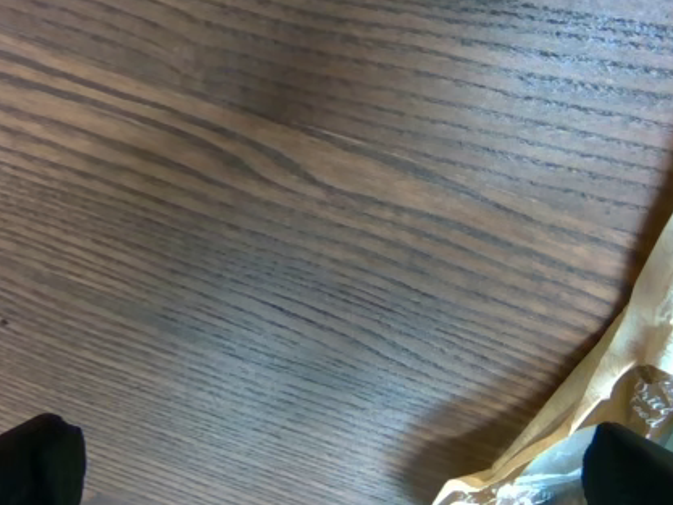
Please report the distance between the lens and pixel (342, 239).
6.3 inches.
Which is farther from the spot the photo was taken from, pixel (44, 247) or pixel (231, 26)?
Pixel (44, 247).
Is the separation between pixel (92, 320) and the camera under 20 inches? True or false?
True.
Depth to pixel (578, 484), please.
6.4 inches.
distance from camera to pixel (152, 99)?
6.0 inches.
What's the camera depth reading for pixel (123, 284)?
6.8 inches.
